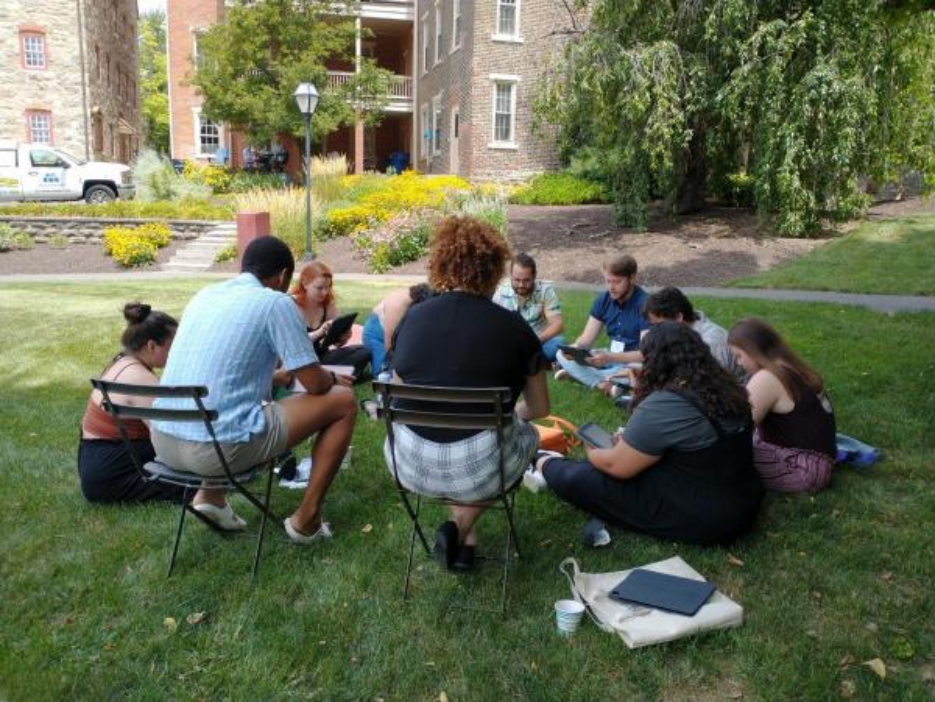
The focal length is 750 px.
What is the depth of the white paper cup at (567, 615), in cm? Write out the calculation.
Opposite edges: (569, 599), (569, 635)
True size ≈ 13.6 cm
Apparent size = 635 − 599 = 36 px
Depth = focal length × true size ÷ apparent size = 750 × 13.6 ÷ 36 = 283.3 cm
